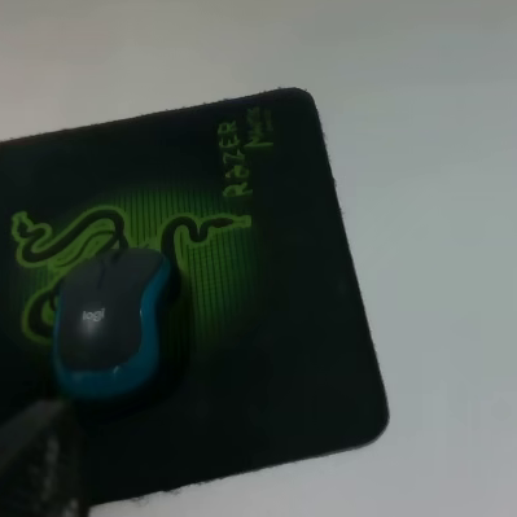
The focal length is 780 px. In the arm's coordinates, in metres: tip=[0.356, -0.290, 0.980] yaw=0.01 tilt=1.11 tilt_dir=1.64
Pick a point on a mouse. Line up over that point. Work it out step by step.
Mouse: pixel (110, 325)
Where the gripper would land: below the image
Error right in the image ≈ -0.149 m
Error up in the image ≈ 0.178 m
Image right, in the arm's axes = (cos(yaw), sin(yaw)) = (cos(0.01), sin(0.01)) = (1.000, 0.010)
Image up, in the arm's axes = (-sin(yaw), cos(yaw)) = (-0.010, 1.000)
Move = error right × image right + error up × image up = -0.149 × (1.000, 0.010) + 0.178 × (-0.010, 1.000) = (-0.151, 0.177) m
New position = tip + move = (0.356, -0.290) + (-0.151, 0.177) = (0.205, -0.113) m
Distance to move = √((-0.151)² + 0.177²) = 0.233 m
Lined up before moving (within 0.02 m)? 0.233 ≥ 0.02, so no
